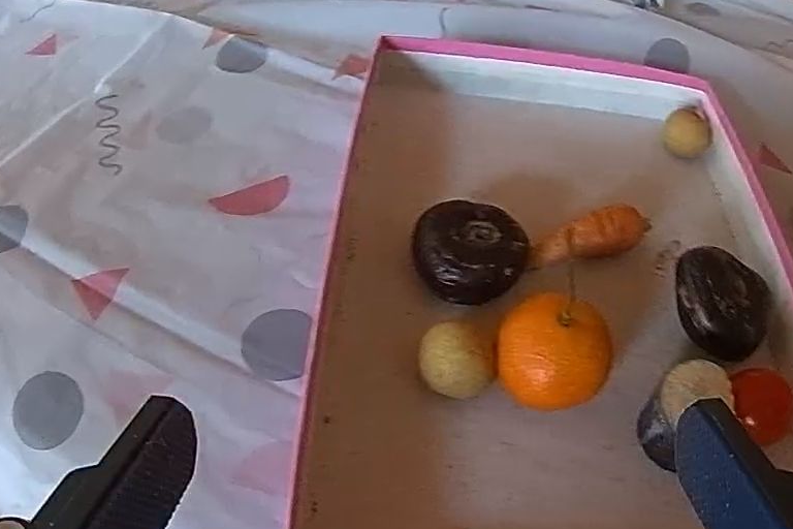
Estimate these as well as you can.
If a cursor that belongs on the red tomato located at column 762, row 399 sat on the carrot located at column 607, row 231 instead, which way would it be off, left or right?
Answer: left
After mirroring the image left-to-right, would the red tomato located at column 762, row 399 sit to the left or right of the dark round fruit located at column 470, row 250?
Answer: left
Between the claim that the carrot located at column 607, row 231 is further left than the dark round fruit located at column 470, row 250 and the claim that the dark round fruit located at column 470, row 250 is further left than the carrot located at column 607, row 231, which is correct, the second claim or the first claim?
Answer: the second claim
